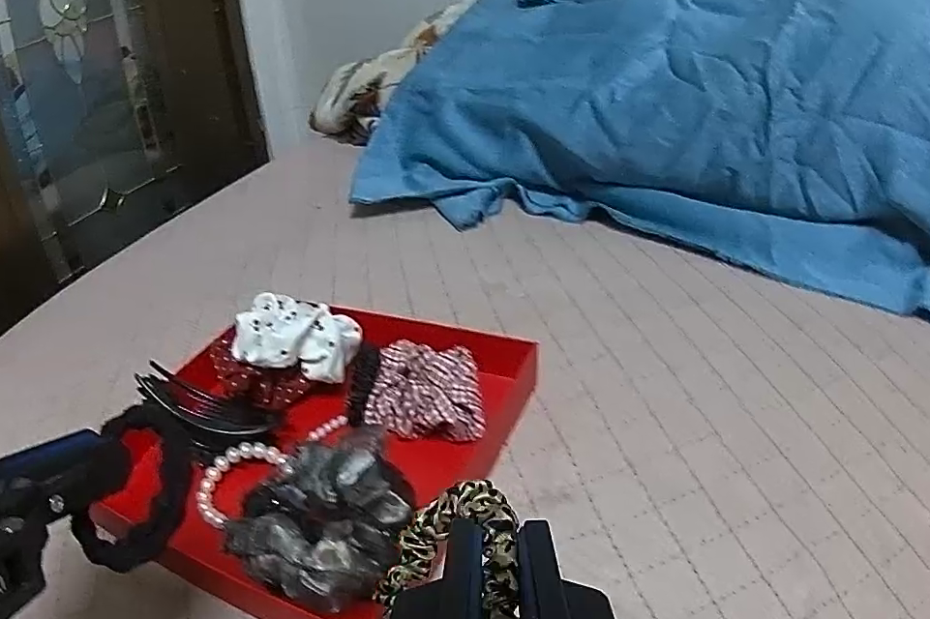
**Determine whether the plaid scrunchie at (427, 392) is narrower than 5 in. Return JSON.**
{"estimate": true}

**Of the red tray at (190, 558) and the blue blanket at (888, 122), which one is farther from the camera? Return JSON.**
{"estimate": "blue blanket"}

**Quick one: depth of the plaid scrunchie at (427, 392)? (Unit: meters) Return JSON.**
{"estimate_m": 0.361}

